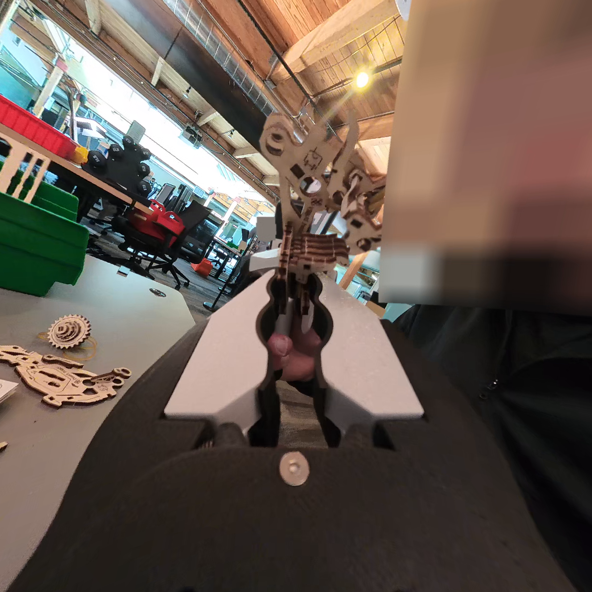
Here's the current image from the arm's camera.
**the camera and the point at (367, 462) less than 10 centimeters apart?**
Yep

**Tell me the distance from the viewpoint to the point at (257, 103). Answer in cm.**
It's 335 centimeters away.

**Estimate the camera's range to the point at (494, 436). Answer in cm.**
The camera is 23 centimeters from the point at (494, 436).

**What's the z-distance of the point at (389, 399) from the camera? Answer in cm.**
Roughly 7 centimeters.

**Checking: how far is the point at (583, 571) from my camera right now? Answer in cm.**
16 centimeters from the camera.

